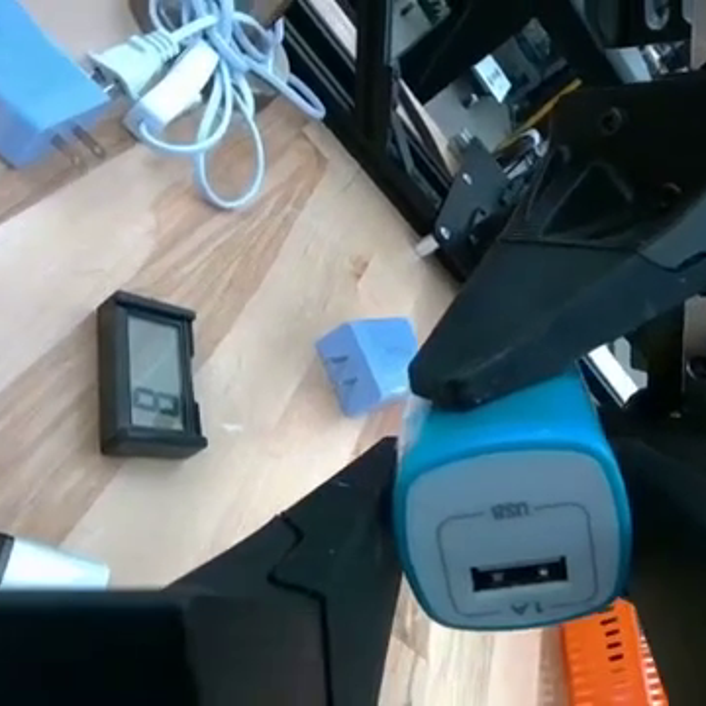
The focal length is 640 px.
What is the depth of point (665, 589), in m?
0.084
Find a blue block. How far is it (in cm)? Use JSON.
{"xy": [367, 363], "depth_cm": 33.2}
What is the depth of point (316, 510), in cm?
7.6
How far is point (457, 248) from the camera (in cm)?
49.3
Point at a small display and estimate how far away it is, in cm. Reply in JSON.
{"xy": [144, 373], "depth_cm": 24.2}
